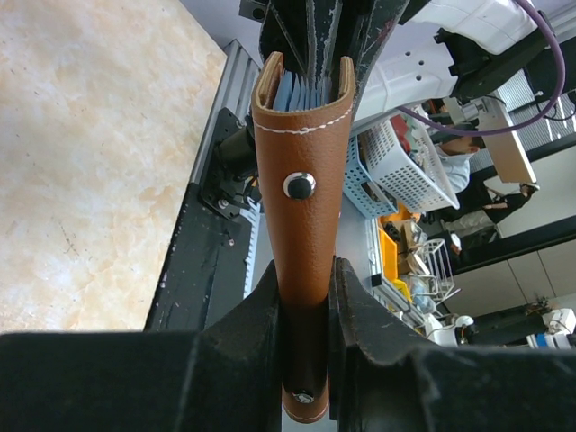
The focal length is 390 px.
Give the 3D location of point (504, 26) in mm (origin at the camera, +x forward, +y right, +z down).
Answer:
(387, 225, -197)

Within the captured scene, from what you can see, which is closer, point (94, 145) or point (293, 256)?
point (293, 256)

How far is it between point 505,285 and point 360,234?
350.8 cm

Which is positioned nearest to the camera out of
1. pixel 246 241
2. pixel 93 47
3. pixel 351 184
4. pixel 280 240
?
pixel 280 240

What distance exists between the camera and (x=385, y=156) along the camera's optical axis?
0.838 m

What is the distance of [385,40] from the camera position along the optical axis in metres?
0.168

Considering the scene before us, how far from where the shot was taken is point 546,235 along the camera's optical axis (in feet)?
11.339

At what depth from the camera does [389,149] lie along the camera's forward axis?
0.838 m

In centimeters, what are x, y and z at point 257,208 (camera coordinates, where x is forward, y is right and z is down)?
(61.4, -4.6, -1.2)

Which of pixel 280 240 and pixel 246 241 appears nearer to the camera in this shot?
pixel 280 240

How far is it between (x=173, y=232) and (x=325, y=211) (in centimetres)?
39.5

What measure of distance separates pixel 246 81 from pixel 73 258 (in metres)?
0.500

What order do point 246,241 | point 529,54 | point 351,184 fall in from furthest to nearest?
point 351,184 > point 246,241 > point 529,54

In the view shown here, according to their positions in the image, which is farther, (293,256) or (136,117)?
(136,117)

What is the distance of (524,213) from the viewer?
3756 mm

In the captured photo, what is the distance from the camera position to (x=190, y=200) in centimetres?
49.4

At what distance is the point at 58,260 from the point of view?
33.6cm

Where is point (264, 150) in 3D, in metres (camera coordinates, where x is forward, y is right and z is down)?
(0.085, -0.005, -0.014)

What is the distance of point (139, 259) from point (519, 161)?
946 millimetres

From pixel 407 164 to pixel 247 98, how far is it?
0.363 m

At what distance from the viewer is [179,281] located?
43.1 cm

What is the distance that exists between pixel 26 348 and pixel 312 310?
76 millimetres

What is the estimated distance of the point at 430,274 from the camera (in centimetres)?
337.9
